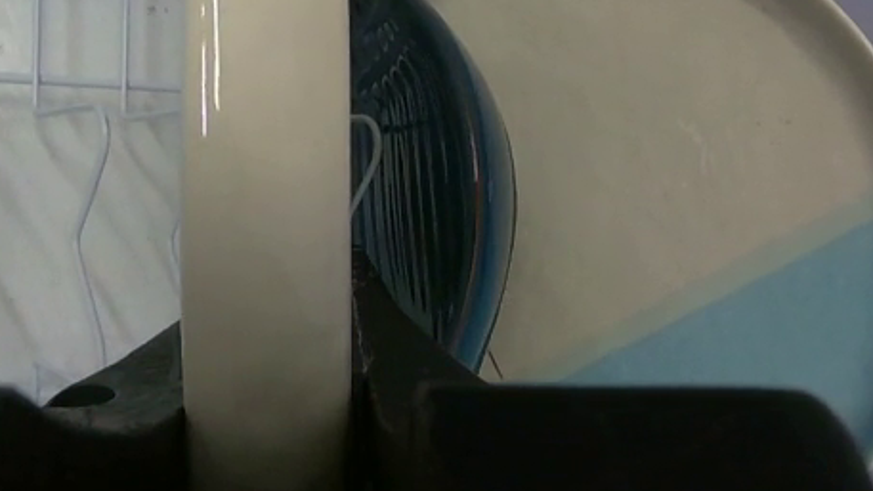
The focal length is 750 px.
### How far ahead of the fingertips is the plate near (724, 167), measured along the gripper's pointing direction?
Approx. 0.055 meters.

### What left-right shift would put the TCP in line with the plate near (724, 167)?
Looks like 0.115 meters right.

